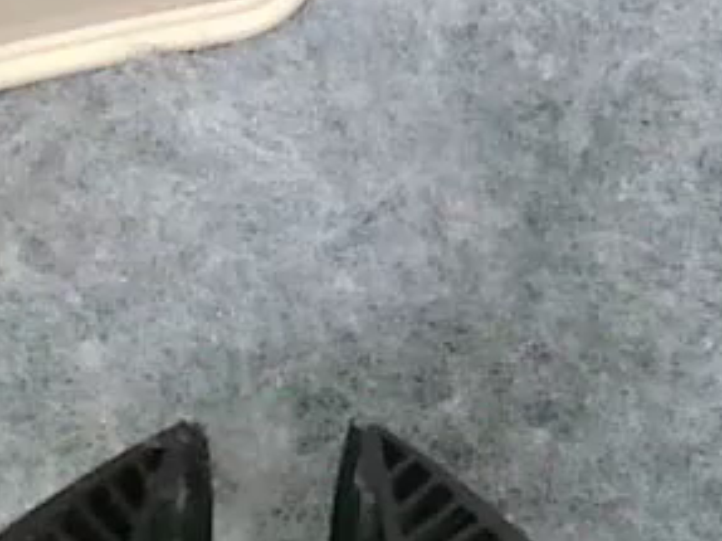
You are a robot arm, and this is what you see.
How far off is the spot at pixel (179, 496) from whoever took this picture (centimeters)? Roughly 11.8 cm
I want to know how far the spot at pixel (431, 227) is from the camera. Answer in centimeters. Roughly 17.2 cm
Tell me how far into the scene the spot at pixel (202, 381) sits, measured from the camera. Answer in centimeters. Roughly 15.9 cm
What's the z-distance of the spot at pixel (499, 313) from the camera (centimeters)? Roughly 17.1 cm
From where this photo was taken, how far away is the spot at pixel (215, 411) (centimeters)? Roughly 15.8 cm
